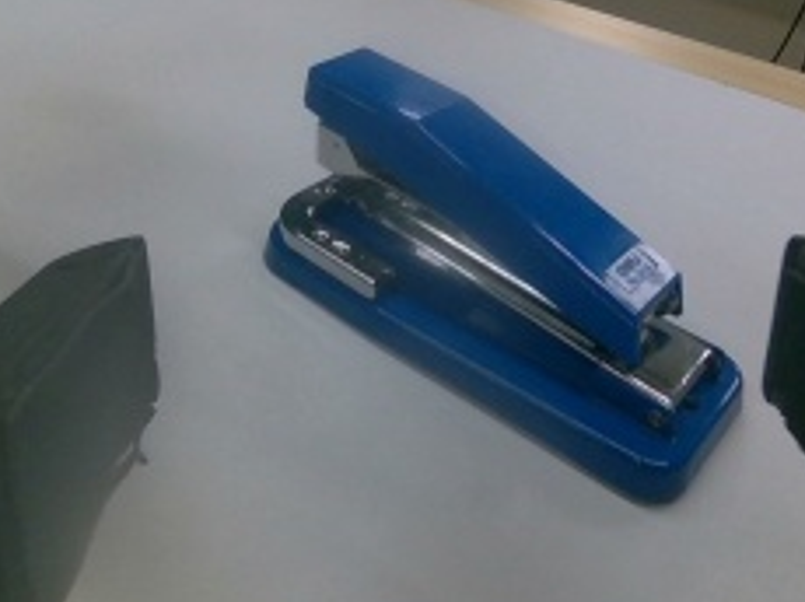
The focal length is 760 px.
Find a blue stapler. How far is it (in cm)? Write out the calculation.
Location: (446, 243)
Endpoints: (319, 152), (730, 419)
Span in pixels = sqrt((730 - 319)^2 + (419 - 152)^2) = 490 px
Actual span: about 12.9 cm
Depth = focal length * actual span / span in pixels = 760 * 12.9 / 490 = 20.0 cm
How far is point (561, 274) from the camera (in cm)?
17.5
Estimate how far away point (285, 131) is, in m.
0.30
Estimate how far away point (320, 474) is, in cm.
17.1
